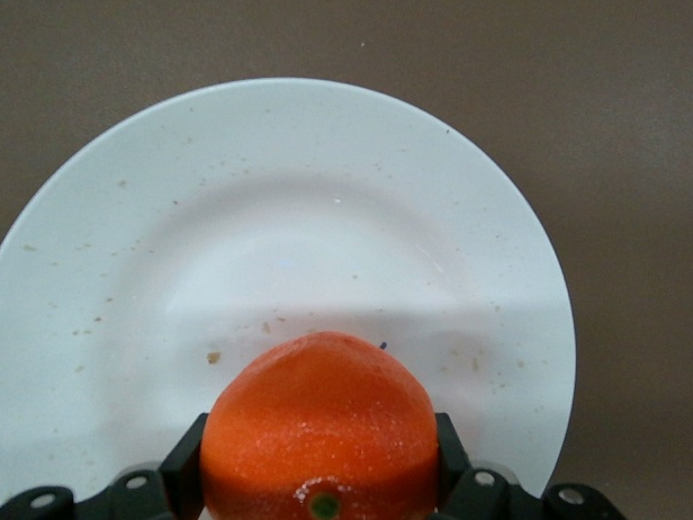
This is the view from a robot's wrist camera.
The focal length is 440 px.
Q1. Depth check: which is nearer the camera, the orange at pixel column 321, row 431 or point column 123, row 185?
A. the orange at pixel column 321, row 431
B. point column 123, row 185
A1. A

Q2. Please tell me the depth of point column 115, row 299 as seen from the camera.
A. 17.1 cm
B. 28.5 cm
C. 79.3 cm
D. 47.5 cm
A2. A

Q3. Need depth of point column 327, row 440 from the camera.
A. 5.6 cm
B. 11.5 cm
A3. B

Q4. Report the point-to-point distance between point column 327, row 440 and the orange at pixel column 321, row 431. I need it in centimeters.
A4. 0.3 cm.

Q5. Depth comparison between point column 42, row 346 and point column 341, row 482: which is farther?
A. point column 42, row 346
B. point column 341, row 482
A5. A

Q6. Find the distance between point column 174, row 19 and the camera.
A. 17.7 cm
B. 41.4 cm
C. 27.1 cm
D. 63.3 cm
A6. A

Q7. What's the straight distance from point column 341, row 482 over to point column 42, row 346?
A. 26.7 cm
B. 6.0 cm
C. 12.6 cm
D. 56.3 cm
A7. C

